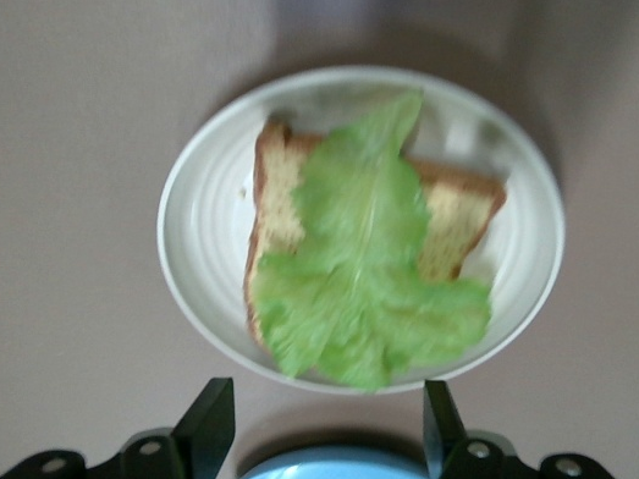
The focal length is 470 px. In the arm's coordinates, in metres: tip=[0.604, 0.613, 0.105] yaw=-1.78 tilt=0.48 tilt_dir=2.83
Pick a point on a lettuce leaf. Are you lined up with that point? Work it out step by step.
Lettuce leaf: at (345, 306)
Spot straight below the gripper: (345, 276)
Error right in the image ≈ -0.001 m
Error up in the image ≈ -0.019 m
Image right, in the arm's axes = (cos(yaw), sin(yaw)) = (cos(-1.78), sin(-1.78)) = (-0.208, -0.978)
Image up, in the arm's axes = (-sin(yaw), cos(yaw)) = (0.978, -0.208)
Move = error right × image right + error up × image up = -0.001 × (-0.208, -0.978) + (-0.019) × (0.978, -0.208) = (-0.018, 0.005) m
Target = tip + move = (0.604, 0.613) + (-0.018, 0.005) = (0.586, 0.618) m
Length of the move = √((-0.018)² + 0.005²) = 0.019 m
Lined up (within 0.02 m)? 0.019 < 0.02, so yes
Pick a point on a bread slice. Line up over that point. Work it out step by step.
Bread slice: at (462, 197)
Spot straight below the gripper: (345, 276)
Error right in the image ≈ 0.053 m
Error up in the image ≈ 0.031 m
Image right, in the arm's axes = (cos(yaw), sin(yaw)) = (cos(-1.78), sin(-1.78)) = (-0.208, -0.978)
Image up, in the arm's axes = (-sin(yaw), cos(yaw)) = (0.978, -0.208)
Move = error right × image right + error up × image up = 0.053 × (-0.208, -0.978) + 0.031 × (0.978, -0.208) = (0.019, -0.058) m
Target = tip + move = (0.604, 0.613) + (0.019, -0.058) = (0.623, 0.555) m
Length of the move = √(0.019² + (-0.058)²) = 0.061 m
Lined up before moving (within 0.02 m)? 0.061 ≥ 0.02, so no
